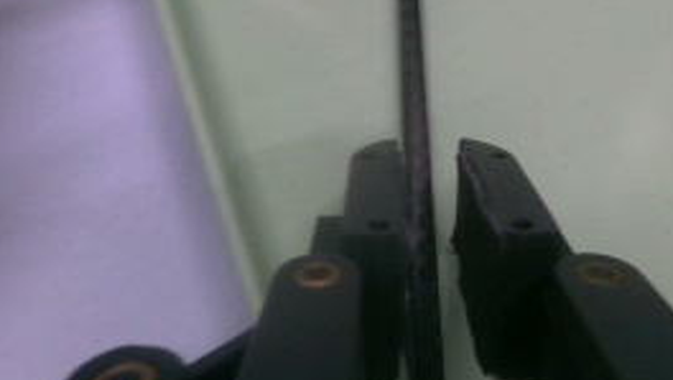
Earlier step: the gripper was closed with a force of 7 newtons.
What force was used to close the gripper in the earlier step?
7 newtons
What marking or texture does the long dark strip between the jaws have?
It has a fine, speckled texture with lighter flecks on its dark surface.
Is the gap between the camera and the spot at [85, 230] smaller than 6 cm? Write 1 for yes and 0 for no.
0
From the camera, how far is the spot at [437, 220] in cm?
10
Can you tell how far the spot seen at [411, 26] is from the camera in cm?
12
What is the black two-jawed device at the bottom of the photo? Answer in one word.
Gripper
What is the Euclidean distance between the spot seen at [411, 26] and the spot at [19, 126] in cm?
8
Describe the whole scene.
A black two-jawed gripper reaches in from the bottom, with a long, thin dark strip running between its jaws. Behind it is a pale greenish surface, and a lavender area lies on the left. The picture is somewhat blurry.
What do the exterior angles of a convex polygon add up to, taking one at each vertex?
They always add up to 360 degrees.
